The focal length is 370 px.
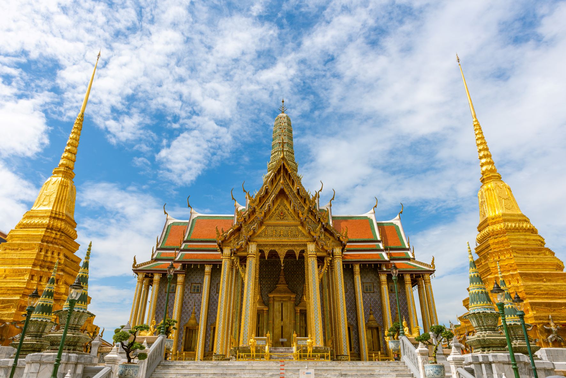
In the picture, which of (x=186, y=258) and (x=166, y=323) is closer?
(x=166, y=323)

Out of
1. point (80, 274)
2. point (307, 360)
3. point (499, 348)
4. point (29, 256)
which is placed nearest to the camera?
point (499, 348)

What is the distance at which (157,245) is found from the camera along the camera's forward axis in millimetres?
23203

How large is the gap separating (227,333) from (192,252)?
6866 millimetres

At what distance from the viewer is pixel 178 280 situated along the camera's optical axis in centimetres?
2059

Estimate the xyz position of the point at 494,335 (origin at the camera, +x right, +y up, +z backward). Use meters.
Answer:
(5.16, -3.56, -8.97)

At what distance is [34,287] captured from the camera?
18.6 meters

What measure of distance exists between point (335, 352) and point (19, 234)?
1885 centimetres

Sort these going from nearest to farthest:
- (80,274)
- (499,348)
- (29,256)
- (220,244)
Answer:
(499,348) → (80,274) → (220,244) → (29,256)

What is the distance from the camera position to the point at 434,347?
991 centimetres

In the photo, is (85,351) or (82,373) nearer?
(82,373)

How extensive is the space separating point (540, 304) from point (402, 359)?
10.3m

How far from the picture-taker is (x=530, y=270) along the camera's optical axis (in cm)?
1939

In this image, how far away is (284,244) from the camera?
16.0m

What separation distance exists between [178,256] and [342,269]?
375 inches

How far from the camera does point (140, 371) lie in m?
9.61

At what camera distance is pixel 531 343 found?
10250 millimetres

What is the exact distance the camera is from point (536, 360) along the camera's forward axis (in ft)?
29.9

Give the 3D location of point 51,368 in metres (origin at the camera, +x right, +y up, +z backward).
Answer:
(-5.33, -4.13, -8.45)

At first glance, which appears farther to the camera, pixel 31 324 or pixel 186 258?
pixel 186 258

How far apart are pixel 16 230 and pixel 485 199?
29650 millimetres

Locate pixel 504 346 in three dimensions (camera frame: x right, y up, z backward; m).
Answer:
(5.32, -3.77, -8.82)

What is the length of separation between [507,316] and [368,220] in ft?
47.8
